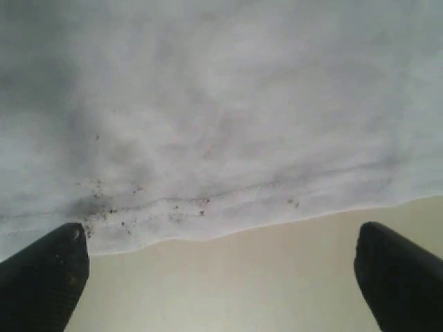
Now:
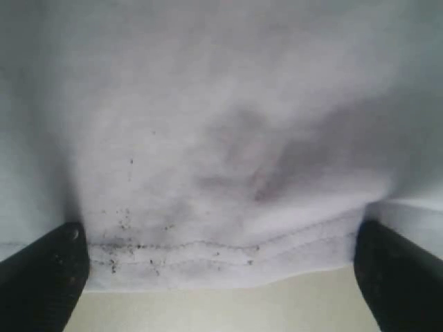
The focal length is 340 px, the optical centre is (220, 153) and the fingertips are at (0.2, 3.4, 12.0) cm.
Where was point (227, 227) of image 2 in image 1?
[182, 183]
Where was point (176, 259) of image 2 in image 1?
[144, 217]
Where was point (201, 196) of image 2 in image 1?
[159, 160]
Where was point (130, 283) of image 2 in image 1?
[104, 246]
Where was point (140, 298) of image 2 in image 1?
[113, 259]
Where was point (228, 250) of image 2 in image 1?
[184, 202]
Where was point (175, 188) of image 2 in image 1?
[137, 156]
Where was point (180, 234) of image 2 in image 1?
[146, 195]
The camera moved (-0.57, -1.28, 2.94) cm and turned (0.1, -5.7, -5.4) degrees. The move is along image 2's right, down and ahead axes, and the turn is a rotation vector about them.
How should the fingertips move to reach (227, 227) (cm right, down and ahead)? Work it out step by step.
In image 1: (182, 183)
Lens distortion: small
Without the rotation = (182, 183) rotated by (-0.1, 5.7, 5.4) degrees = (213, 181)
Disparity in y = 181 - 227 = -46 px
Pixels from centre = 181 - 153 = 28 px
Depth = (focal length · move down - pixels from centre · move ahead) / disparity = (340 · (-1.28) - 28 · 2.94) / (-46) = (-435.2 - 82.32) / (-46) = -517.52 / (-46) = 11.3 cm
Right of the camera = (x - centre x) · depth / focal length = (227 - 220) · 11.3 / 340 = 0.2 cm
Down from the camera = (y - centre y) · depth / focal length = (227 - 153) · 11.3 / 340 = 2.5 cm
From the fingertips = (right, down, depth) - fingertips = (0.2, 2.5, 11.3) - (0.2, 3.4, 12.0) = (0.0, -0.9, -0.7) cm
Is that point where the fingertips would close? maybe
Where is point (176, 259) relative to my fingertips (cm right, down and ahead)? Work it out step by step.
In image 1: (144, 217)
Lens distortion: small
Without the rotation = (144, 217) rotated by (-0.1, 5.7, 5.4) degrees = (173, 211)
Disparity in y = 211 - 259 = -48 px
Pixels from centre = 211 - 153 = 58 px
Depth = (focal length · move down - pixels from centre · move ahead) / disparity = (340 · (-1.28) - 58 · 2.94) / (-48) = (-435.2 - 170.52) / (-48) = -605.72 / (-48) = 12.6 cm
Right of the camera = (x - centre x) · depth / focal length = (176 - 220) · 12.6 / 340 = -1.6 cm
Down from the camera = (y - centre y) · depth / focal length = (259 - 153) · 12.6 / 340 = 3.9 cm
From the fingertips = (right, down, depth) - fingertips = (-1.6, 3.9, 12.6) - (0.2, 3.4, 12.0) = (-1.8, 0.5, 0.6) cm
Is that point where the fingertips would close? yes
